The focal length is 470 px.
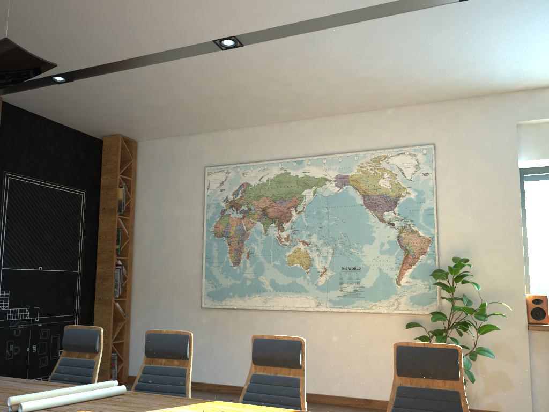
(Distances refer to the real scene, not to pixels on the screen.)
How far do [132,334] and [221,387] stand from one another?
1.69 m

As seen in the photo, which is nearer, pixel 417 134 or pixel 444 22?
pixel 444 22

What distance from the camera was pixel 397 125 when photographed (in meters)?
6.01

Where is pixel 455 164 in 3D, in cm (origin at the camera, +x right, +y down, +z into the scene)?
(217, -75, 568)

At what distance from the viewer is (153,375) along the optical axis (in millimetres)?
3487

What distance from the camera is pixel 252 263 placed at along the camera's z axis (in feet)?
21.5

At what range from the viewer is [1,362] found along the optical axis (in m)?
5.76

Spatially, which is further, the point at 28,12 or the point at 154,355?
the point at 28,12

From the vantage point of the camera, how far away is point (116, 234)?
22.9ft

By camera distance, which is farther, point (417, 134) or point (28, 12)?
point (417, 134)

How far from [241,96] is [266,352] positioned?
3504 mm

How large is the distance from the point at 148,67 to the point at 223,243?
2676mm

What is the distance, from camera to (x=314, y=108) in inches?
240

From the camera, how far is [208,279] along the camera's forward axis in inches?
267

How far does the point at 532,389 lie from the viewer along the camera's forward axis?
17.2ft

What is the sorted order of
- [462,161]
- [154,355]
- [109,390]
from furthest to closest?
[462,161] > [154,355] > [109,390]

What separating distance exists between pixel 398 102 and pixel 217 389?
4.47 metres

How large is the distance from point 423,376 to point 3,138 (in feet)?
18.4

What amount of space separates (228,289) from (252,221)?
3.31 feet

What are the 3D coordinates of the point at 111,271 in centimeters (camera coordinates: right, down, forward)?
(-237, 64, 692)

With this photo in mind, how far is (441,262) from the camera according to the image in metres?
5.62

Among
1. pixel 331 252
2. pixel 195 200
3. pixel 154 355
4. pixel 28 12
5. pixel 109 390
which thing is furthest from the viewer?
pixel 195 200

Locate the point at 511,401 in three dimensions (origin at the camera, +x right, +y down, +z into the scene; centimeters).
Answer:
(259, 189, 518)
